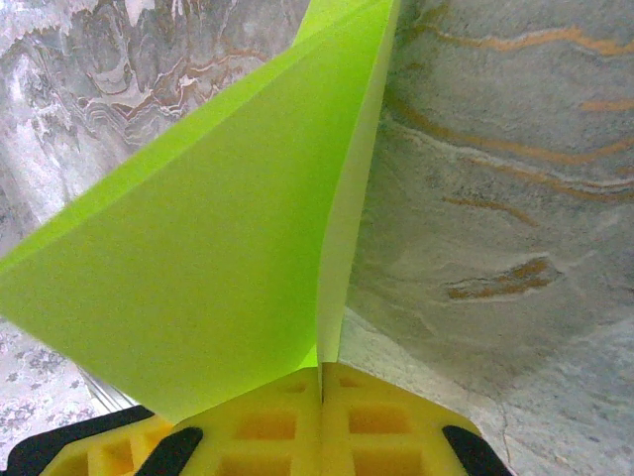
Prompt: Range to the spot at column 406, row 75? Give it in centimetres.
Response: 7.7 cm

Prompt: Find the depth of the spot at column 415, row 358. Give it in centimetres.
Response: 10.3 cm

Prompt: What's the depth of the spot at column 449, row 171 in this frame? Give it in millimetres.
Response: 78 mm

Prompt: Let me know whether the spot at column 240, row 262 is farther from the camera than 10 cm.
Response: No

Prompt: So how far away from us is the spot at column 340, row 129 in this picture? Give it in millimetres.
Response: 79 mm

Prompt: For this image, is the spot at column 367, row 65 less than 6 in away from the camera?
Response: Yes

